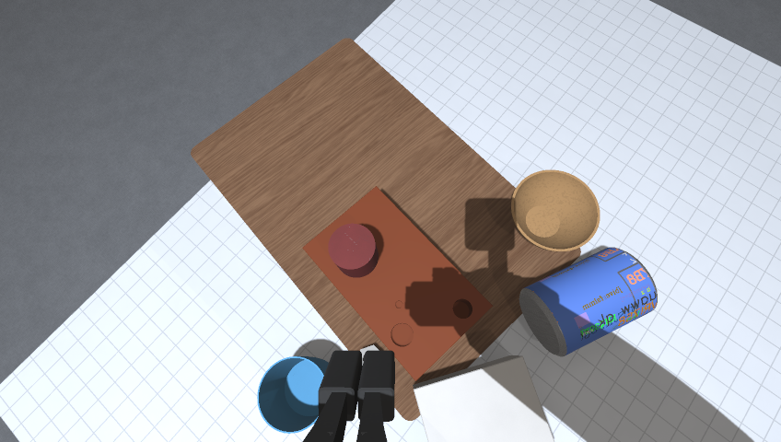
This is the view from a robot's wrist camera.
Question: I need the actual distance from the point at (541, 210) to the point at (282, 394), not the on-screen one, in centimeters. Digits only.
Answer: 36

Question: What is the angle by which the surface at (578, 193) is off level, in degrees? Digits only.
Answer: 65

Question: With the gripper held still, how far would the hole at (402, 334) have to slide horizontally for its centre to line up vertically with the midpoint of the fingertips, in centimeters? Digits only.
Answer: 2

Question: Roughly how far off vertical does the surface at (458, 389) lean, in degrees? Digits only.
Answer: 90

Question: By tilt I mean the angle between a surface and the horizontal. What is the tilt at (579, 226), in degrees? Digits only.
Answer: 58

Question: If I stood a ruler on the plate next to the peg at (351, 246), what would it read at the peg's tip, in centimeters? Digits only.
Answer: 5

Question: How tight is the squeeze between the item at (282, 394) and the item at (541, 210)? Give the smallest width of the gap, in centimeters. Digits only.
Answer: 24

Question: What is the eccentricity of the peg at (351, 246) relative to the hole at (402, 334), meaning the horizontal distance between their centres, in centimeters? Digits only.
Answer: 9

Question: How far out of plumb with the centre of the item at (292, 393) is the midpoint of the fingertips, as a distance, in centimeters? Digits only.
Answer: 10

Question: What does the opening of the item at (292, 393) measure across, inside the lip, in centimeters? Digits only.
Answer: 6

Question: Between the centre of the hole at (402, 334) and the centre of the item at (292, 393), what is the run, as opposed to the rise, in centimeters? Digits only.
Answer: 11

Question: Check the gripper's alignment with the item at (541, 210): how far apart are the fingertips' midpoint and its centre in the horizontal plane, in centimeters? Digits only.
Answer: 23

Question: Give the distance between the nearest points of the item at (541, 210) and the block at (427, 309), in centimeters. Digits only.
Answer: 8

